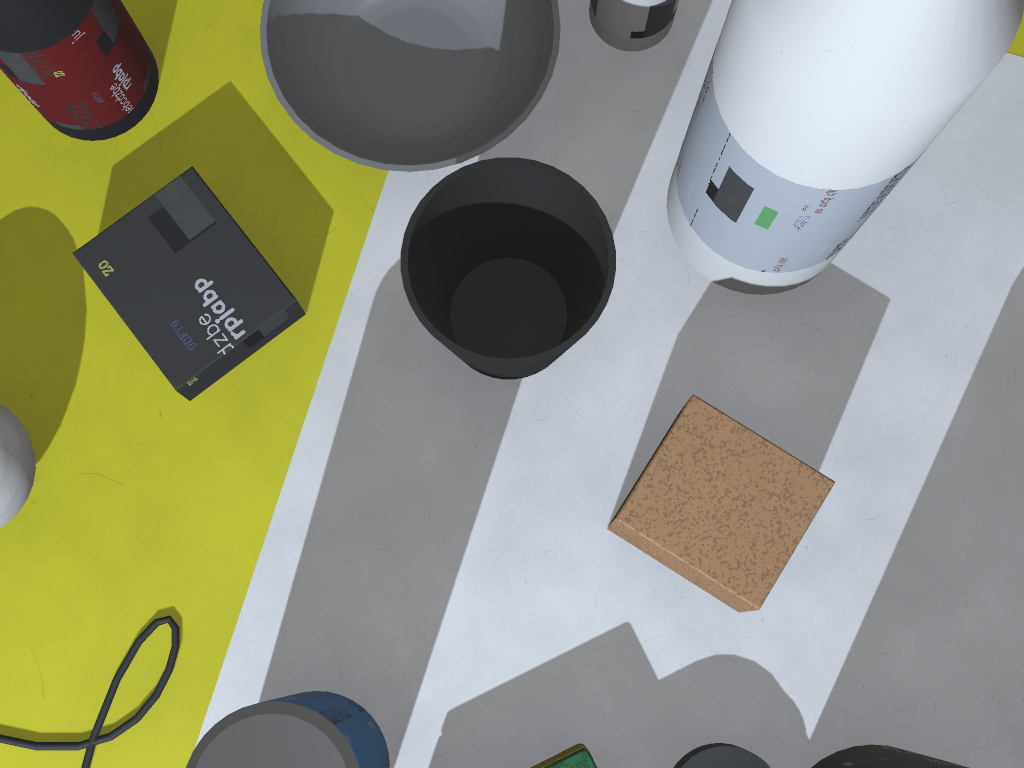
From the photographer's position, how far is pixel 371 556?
2.082 ft

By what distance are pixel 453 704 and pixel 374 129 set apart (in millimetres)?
273

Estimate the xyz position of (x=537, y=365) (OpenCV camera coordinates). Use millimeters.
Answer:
(11, -8, 578)

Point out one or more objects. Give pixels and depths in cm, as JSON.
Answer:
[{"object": "bowl", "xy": [409, 74], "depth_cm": 67.3}, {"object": "box", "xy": [721, 506], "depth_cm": 58.5}]

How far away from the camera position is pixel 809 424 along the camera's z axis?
0.646 meters

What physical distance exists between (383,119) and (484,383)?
13.8 cm

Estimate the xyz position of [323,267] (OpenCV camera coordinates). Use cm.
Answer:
(-9.0, -5.6, 66.0)

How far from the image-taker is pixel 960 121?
67.3 centimetres

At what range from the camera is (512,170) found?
571 millimetres

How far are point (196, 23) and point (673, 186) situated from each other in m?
0.250

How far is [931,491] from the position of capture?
0.640m

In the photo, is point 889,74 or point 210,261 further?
point 210,261

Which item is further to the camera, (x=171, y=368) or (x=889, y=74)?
(x=171, y=368)

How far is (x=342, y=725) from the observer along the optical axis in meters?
0.522

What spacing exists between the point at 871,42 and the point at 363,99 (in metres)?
0.317

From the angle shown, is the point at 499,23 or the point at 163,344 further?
the point at 499,23

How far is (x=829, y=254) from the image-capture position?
60.9 cm

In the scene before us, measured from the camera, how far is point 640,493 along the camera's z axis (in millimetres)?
586
